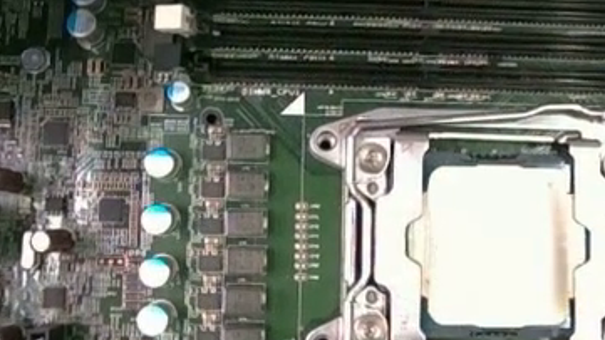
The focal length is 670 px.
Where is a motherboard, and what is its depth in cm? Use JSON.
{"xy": [93, 74], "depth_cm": 18.7}
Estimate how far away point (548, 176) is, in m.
0.183
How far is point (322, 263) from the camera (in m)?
0.186
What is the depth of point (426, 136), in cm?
18.5
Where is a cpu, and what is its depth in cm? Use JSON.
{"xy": [505, 247], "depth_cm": 18.1}
